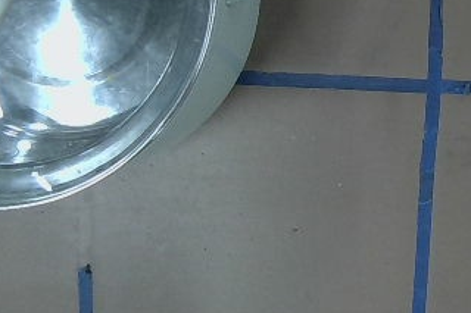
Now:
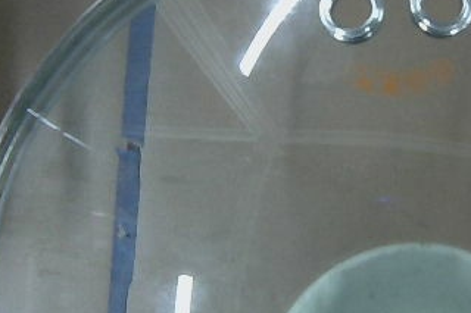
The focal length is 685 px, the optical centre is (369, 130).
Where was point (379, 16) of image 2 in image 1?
out of view
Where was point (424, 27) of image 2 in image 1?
out of view
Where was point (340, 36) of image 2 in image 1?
out of view
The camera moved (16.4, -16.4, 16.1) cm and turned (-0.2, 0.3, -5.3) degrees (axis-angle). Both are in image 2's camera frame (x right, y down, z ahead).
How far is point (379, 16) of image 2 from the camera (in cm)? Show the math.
In image 1: out of view, so can't triangulate
Depth by eye: about 22.0 cm
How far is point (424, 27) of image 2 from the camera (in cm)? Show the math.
In image 1: out of view, so can't triangulate
Depth by eye: about 22.4 cm
